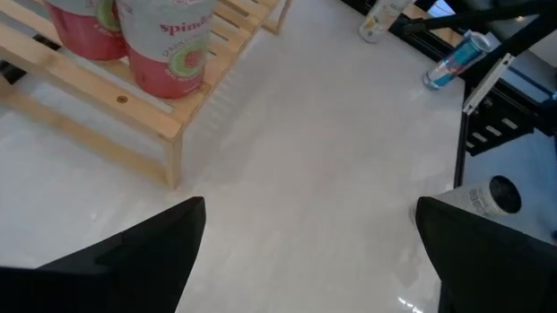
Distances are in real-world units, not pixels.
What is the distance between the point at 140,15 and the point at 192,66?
5.9cm

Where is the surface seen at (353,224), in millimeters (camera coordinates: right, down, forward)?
(124, 112, 474)

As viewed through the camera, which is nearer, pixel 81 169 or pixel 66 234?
pixel 66 234

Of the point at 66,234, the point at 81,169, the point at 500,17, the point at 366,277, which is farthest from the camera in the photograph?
the point at 500,17

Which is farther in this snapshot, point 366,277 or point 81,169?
point 366,277

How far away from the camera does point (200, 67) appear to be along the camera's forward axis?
254 millimetres

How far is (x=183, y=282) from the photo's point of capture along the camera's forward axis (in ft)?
0.303

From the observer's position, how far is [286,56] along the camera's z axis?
0.572 m

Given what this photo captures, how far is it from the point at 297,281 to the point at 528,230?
2.046 metres

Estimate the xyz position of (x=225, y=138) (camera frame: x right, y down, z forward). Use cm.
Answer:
(-8.4, -2.8, 46.1)

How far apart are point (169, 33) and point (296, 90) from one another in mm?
367

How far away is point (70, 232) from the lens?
0.350m

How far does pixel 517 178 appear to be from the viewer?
1906 mm

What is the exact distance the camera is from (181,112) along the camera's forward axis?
0.892ft

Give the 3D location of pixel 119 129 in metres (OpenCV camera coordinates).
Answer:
(-0.227, -0.038, 0.415)

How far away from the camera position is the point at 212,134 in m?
0.457

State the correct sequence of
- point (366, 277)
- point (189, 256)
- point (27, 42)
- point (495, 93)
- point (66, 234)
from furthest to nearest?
point (495, 93)
point (366, 277)
point (66, 234)
point (27, 42)
point (189, 256)

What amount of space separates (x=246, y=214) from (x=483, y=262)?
0.371 m

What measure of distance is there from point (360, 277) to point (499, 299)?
0.410 m

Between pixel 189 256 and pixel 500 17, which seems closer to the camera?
pixel 189 256

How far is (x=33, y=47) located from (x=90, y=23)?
0.249 ft

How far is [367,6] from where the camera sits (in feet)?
2.293

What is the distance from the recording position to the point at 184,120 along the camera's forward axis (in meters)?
0.271
